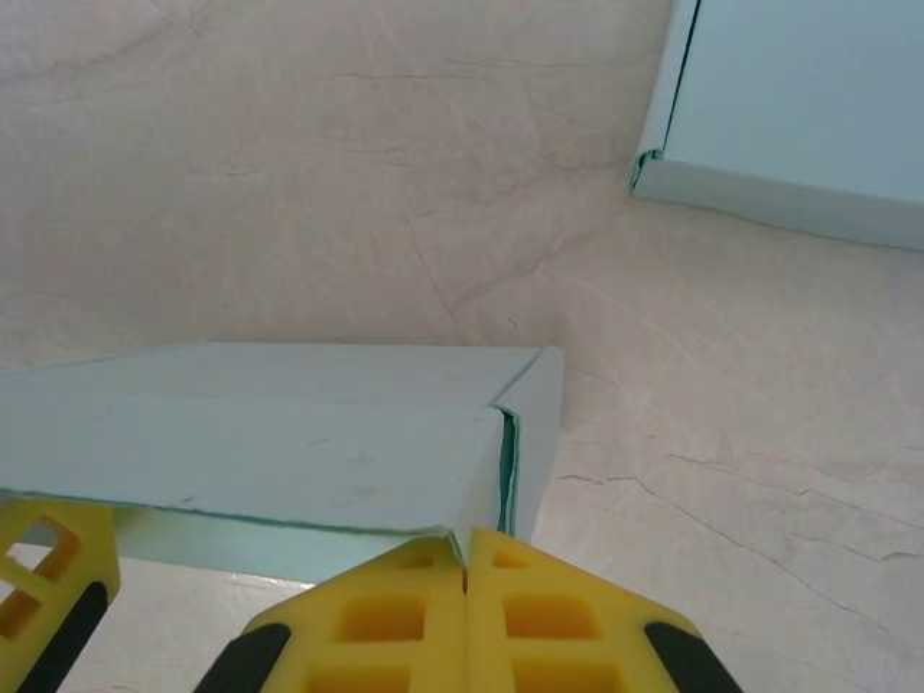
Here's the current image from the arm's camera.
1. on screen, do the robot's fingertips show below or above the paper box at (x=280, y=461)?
Below.
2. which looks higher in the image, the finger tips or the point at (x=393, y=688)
The finger tips.
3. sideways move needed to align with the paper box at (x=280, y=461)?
Left by 30 mm.
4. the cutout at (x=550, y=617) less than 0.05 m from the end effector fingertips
Yes.
